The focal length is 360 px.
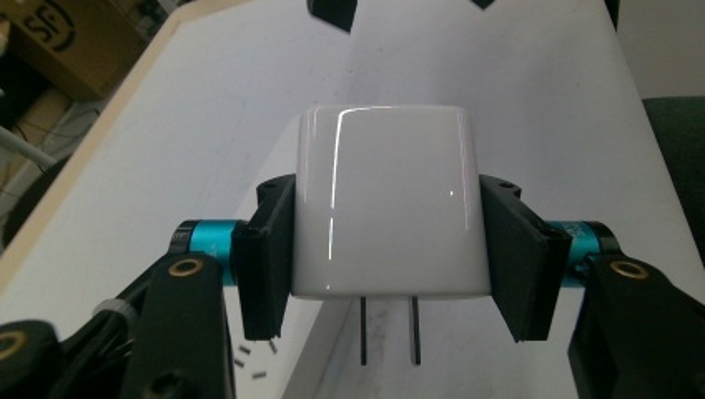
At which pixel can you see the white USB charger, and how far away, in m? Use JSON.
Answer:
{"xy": [386, 211], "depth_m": 0.092}

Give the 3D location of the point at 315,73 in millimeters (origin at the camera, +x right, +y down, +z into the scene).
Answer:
(-36, -120, 343)

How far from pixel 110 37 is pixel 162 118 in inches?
79.93

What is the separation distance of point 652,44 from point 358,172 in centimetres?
117.4

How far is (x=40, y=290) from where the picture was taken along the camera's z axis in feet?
1.023

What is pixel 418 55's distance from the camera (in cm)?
30.4

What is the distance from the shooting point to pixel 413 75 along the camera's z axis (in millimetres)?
292

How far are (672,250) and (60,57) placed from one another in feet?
7.621

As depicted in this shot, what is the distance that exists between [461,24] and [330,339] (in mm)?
273

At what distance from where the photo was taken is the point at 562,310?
0.542 ft

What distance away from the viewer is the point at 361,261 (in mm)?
90

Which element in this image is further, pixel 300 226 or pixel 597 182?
pixel 597 182

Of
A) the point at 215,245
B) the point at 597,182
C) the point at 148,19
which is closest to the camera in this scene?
the point at 215,245

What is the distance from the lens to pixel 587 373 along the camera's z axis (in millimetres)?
69

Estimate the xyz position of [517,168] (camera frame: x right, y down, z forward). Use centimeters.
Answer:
(9.8, -1.8, 21.3)

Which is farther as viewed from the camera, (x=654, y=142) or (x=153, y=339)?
(x=654, y=142)

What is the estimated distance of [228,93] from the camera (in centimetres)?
38.0

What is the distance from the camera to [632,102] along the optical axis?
0.210 metres
